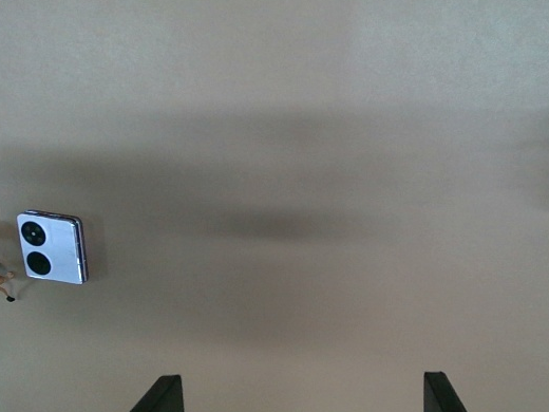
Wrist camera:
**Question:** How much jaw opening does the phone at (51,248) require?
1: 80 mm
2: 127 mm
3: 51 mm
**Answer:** 1

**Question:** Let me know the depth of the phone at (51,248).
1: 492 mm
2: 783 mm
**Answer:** 1

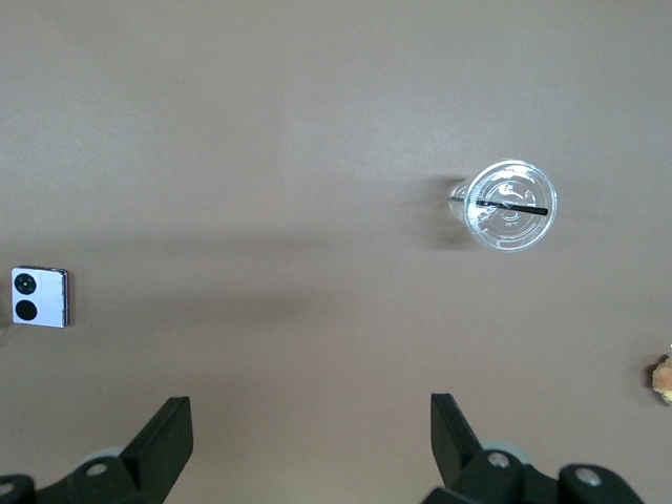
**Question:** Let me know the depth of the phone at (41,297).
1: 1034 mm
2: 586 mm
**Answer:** 2

